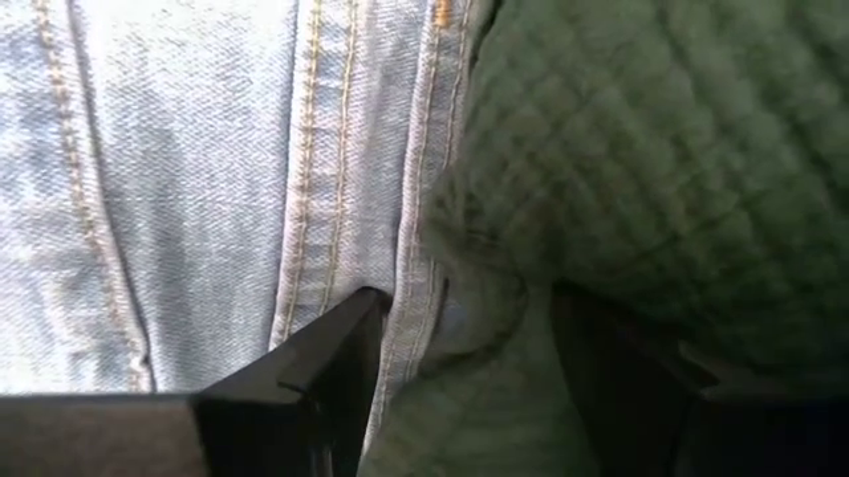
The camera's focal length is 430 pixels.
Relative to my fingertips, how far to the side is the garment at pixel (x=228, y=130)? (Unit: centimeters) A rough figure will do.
Close to 5 cm left.

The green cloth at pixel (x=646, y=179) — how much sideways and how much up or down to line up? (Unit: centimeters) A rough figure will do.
I'd say 3 cm right and 4 cm up.

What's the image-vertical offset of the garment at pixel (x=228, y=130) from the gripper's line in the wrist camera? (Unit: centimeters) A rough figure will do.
5 cm up in the tool frame.

